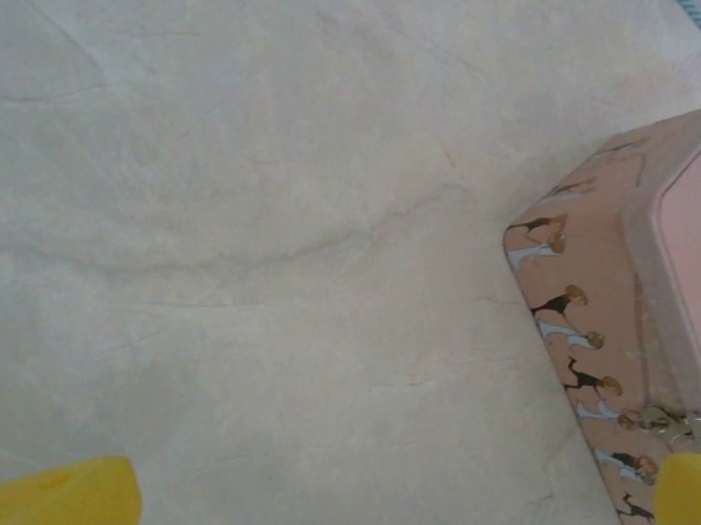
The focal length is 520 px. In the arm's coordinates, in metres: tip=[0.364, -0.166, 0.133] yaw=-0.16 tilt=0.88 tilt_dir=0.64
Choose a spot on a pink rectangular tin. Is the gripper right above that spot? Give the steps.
Pink rectangular tin: at (657, 272)
Going straight down, the gripper lands at: (186, 423)
Error right in the picture ≈ 0.171 m
Error up in the picture ≈ 0.058 m
Picture right, in the arm's axes = (cos(yaw), sin(yaw)) = (cos(-0.16), sin(-0.16)) = (0.987, -0.159)
Picture up, in the arm's axes = (-sin(yaw), cos(yaw)) = (0.159, 0.987)
Move = error right × picture right + error up × picture up = 0.171 × (0.987, -0.159) + 0.058 × (0.159, 0.987) = (0.178, 0.030) m
Target = tip + move = (0.364, -0.166) + (0.178, 0.030) = (0.542, -0.136) m
Distance to move = √(0.178² + 0.030²) = 0.181 m
Lined up (within 0.02 m)? 0.181 ≥ 0.02, so no
